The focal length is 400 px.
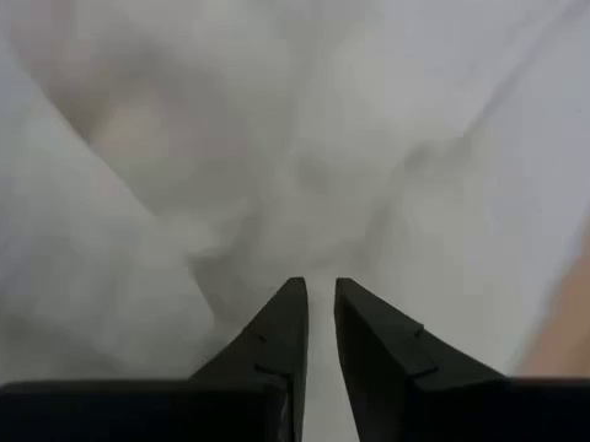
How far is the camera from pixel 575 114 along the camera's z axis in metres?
0.171

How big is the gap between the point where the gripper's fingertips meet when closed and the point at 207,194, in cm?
4.8

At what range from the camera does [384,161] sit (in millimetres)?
142

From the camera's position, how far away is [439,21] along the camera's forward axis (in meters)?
0.151

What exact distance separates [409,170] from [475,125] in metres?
0.035

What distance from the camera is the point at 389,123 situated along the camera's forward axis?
0.468ft

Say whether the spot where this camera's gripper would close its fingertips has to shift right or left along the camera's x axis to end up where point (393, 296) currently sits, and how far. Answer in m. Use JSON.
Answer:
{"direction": "right", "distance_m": 0.027}

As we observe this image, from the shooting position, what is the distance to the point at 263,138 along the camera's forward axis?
0.129 metres

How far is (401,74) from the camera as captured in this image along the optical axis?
0.145 meters

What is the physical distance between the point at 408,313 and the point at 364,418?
7.1 cm

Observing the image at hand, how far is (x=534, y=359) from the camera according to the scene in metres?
0.163

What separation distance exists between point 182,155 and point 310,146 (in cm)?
4.2

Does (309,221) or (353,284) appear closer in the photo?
(353,284)

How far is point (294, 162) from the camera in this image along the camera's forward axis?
132mm

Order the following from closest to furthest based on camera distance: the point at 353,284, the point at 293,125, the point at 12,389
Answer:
the point at 12,389 → the point at 353,284 → the point at 293,125

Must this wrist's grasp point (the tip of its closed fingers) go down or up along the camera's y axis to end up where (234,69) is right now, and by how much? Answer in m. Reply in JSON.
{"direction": "up", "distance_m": 0.068}

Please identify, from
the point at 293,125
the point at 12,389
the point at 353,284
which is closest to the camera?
the point at 12,389

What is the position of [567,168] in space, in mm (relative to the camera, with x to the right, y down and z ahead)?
(116, -22, 169)

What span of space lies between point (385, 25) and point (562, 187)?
0.101 m

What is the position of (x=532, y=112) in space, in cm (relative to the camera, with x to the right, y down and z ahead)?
(9.8, -4.5, 16.4)

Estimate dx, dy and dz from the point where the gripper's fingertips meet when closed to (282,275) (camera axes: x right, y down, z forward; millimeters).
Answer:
(-13, -2, 20)

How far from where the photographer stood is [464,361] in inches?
2.46

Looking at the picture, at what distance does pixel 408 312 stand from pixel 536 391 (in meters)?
0.112

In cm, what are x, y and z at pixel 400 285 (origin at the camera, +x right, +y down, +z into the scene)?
(3.8, 2.3, 14.3)

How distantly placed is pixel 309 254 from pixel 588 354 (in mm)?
138

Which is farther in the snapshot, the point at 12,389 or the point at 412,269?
the point at 412,269
